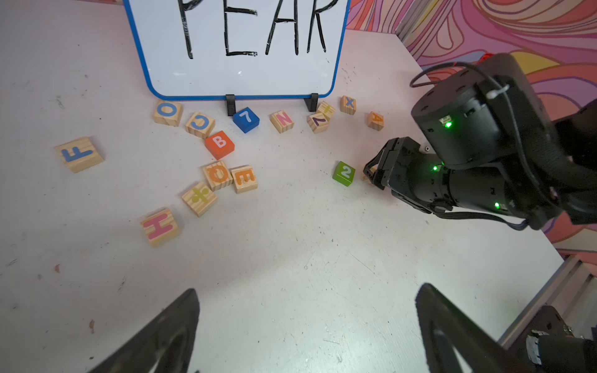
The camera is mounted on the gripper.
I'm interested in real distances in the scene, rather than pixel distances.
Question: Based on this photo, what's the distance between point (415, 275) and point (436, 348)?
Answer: 11.2 inches

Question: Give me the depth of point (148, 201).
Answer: 9.8 inches

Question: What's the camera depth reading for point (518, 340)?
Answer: 13.0 inches

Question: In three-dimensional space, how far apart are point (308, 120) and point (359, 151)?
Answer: 4.4 inches

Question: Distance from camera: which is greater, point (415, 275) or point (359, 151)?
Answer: Point (359, 151)

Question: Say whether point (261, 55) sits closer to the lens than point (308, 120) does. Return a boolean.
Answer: True

